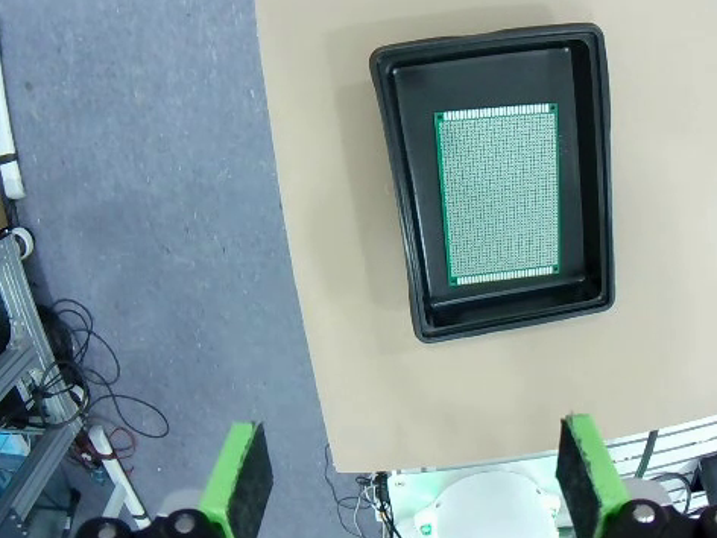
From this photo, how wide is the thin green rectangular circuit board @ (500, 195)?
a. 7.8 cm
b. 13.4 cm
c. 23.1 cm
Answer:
a
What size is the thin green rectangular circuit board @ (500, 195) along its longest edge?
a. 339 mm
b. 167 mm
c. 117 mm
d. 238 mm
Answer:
c
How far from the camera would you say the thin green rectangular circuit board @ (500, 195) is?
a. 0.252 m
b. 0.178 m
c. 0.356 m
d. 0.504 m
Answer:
c
